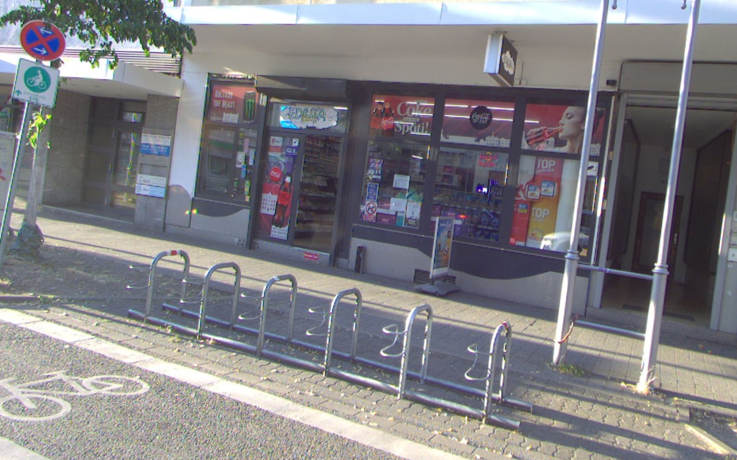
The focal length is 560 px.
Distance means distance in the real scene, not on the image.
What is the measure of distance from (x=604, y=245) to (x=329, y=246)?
5783mm

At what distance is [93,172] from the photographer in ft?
49.2

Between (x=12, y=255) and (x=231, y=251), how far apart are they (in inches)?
141

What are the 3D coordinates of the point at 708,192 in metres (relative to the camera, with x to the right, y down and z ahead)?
(6.72, -0.71, 10.30)

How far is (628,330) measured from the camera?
292 inches

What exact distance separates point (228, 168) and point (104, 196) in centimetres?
565

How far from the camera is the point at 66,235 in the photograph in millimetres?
10683

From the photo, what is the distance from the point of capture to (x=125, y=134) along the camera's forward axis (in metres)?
15.6

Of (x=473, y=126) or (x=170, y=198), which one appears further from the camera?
(x=170, y=198)

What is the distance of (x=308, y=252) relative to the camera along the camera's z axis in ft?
34.4

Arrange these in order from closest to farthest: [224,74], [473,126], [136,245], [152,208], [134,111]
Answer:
[473,126]
[136,245]
[224,74]
[152,208]
[134,111]

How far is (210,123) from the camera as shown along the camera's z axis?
38.1 feet

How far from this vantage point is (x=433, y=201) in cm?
918

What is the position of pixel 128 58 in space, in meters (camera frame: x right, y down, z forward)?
(-5.19, -3.63, 12.70)

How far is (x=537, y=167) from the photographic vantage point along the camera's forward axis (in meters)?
8.43

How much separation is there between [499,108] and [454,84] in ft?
2.96

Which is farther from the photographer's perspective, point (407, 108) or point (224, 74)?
point (224, 74)

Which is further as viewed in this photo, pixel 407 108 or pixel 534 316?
pixel 407 108

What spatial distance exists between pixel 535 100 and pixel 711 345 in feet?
13.7

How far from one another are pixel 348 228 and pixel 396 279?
1.29 m

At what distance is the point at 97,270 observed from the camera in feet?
25.8

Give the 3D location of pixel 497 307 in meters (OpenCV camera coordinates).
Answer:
(1.95, 1.11, 8.21)

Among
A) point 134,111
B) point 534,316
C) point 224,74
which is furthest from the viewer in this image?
point 134,111
